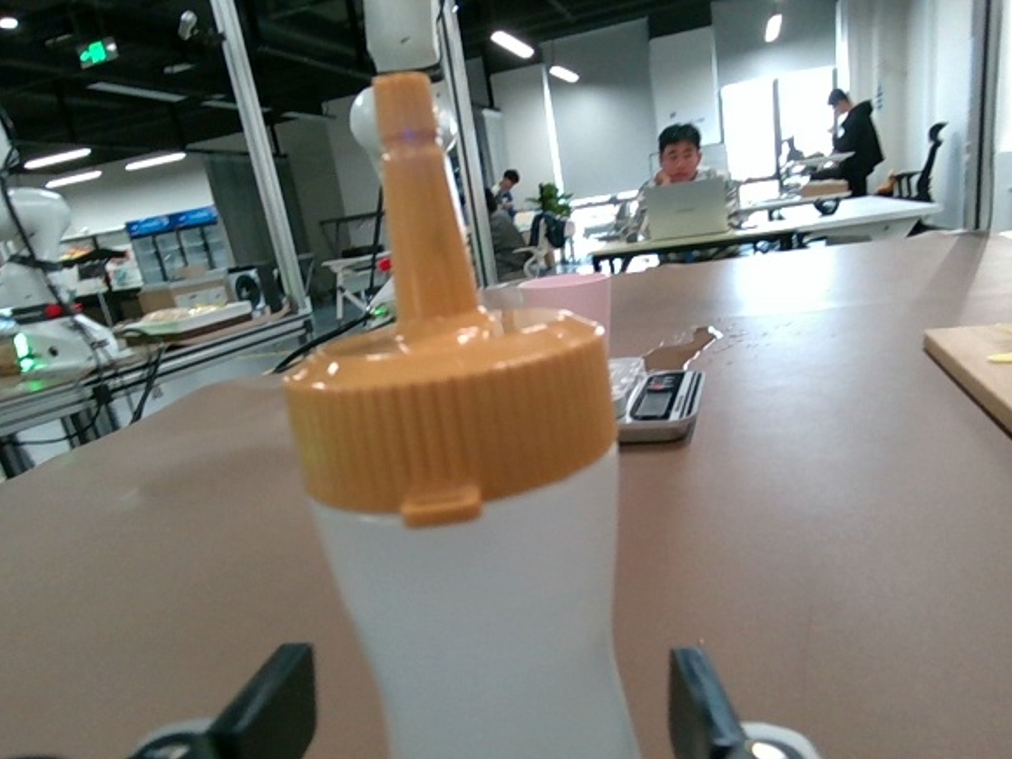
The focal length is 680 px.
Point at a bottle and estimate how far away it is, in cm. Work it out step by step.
Position in the image: (487, 648)
Opposite edges: (305, 479), (617, 444)
Size in the image = √((617 − 305)² + (479 − 444)²) = 314 px
True size ≈ 5.2 cm
Distance = focal length × true size / size in the image = 680 × 5.2 / 314 = 11.3 cm
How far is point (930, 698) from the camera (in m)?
0.230
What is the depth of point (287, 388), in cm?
11.0
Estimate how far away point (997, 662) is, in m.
0.242
